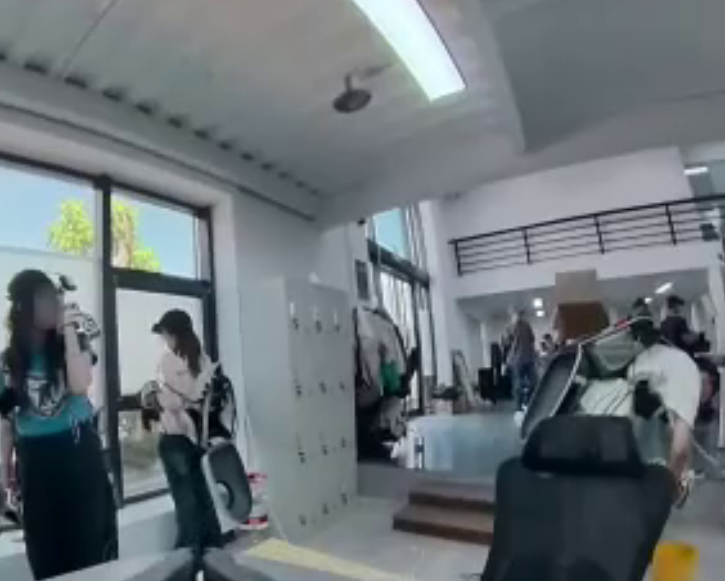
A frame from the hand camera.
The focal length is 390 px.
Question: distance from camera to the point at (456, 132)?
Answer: ~9.9 feet

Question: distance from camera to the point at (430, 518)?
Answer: ~8.2 feet

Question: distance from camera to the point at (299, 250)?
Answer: ~11.1 feet

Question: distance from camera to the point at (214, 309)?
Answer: ~9.0 feet

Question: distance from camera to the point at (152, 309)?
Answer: ~7.4 feet

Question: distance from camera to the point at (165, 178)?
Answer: ~7.5 feet

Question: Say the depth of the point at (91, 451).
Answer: ~3.6 feet

